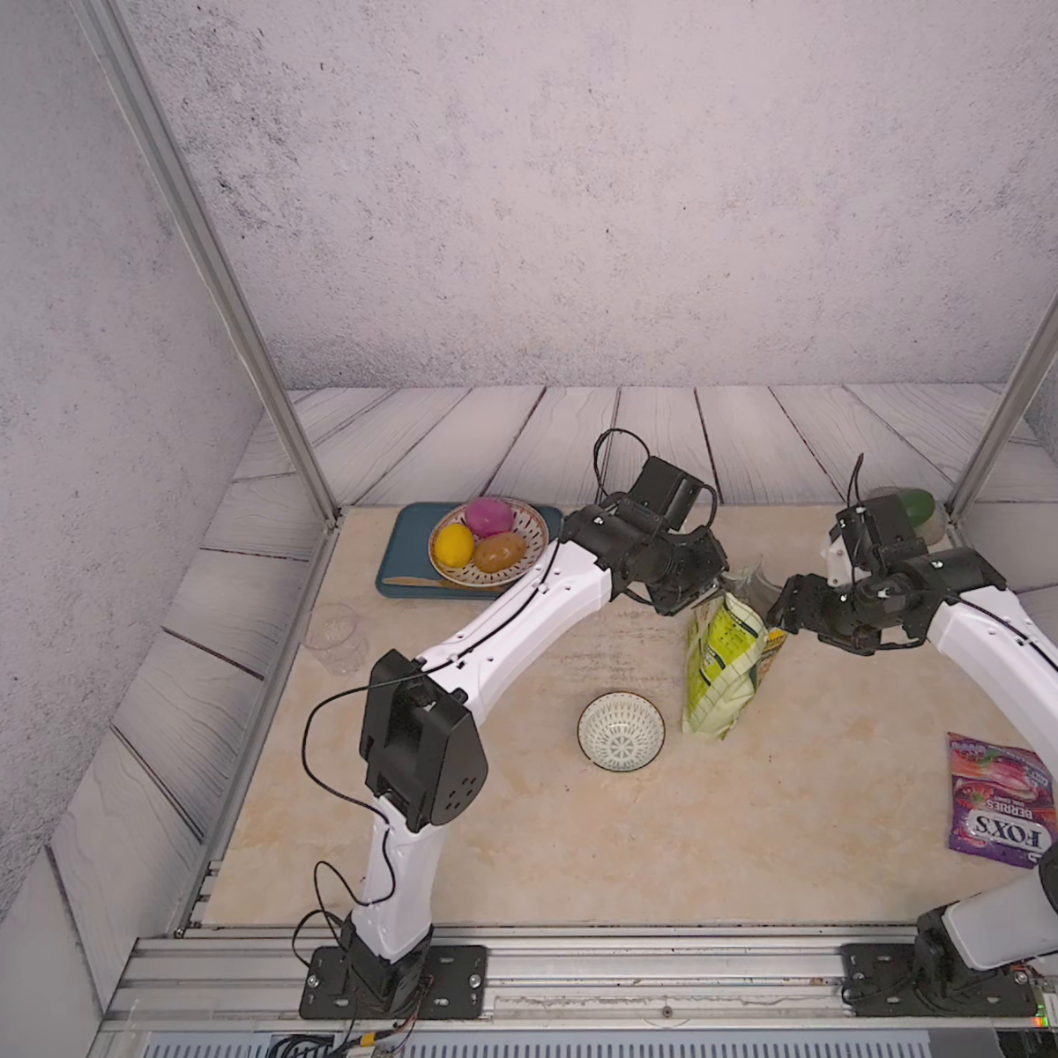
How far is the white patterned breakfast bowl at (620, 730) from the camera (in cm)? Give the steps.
Opposite edges: (590, 761), (651, 700)
True size: about 11.8 cm
Apparent size = sqrt((651 - 590)^2 + (761 - 700)^2) = 86 px
Focal length: about 670 px
Depth = focal length * true size / apparent size = 670 * 11.8 / 86 = 91.9 cm
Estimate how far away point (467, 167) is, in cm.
83.9
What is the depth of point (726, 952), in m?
0.78
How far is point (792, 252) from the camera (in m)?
0.92
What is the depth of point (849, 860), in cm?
83.8
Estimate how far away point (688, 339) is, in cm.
101.5
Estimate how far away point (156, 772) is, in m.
0.80
